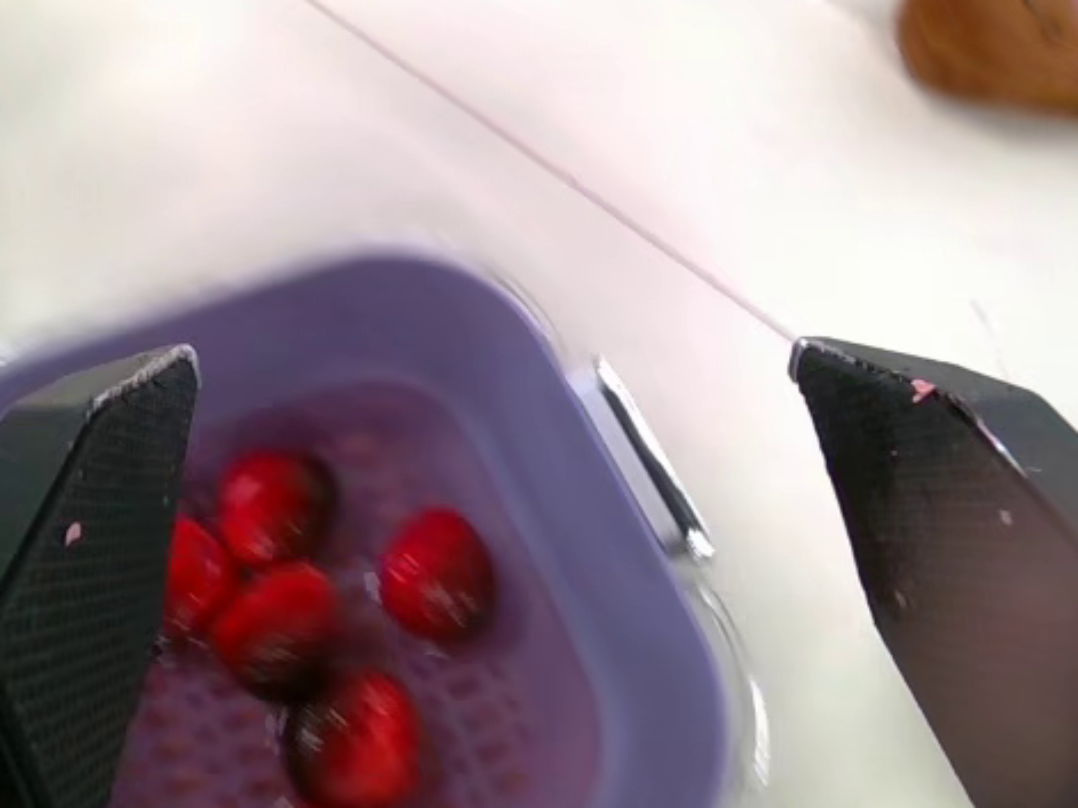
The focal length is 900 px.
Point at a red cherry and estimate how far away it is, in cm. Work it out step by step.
Location: (436, 573)
Endpoints: (392, 545), (491, 611)
Size in pixels = sqrt((491 - 392)^2 + (611 - 545)^2) = 119 px
Physical size ≈ 2.8 cm
Distance = focal length * physical size / size in pixels = 900 * 2.8 / 119 = 21.2 cm
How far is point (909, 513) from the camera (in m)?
0.080
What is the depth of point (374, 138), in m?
0.318
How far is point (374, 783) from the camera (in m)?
0.190
